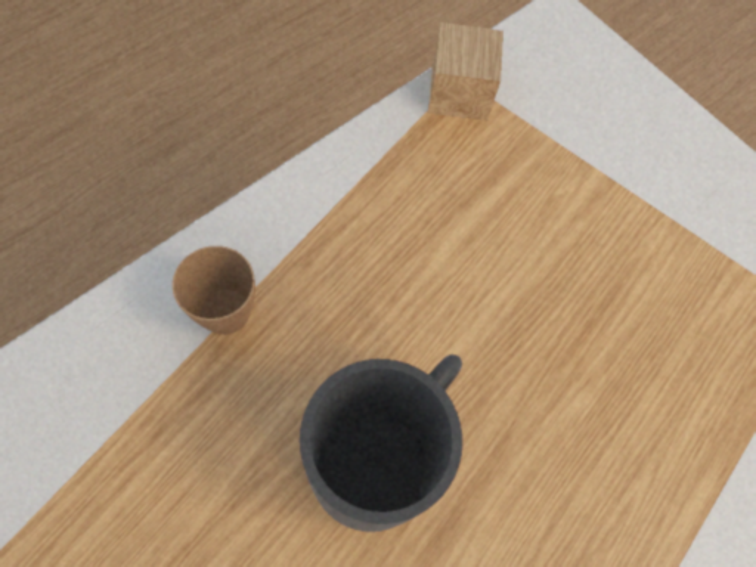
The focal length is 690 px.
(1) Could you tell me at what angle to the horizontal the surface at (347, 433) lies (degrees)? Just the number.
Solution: 0
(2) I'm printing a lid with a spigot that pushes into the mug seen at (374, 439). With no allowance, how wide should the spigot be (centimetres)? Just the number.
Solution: 6.5
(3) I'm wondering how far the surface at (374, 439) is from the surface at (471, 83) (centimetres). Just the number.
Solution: 24.6
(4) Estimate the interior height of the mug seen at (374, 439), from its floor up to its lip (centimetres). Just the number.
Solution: 9.3
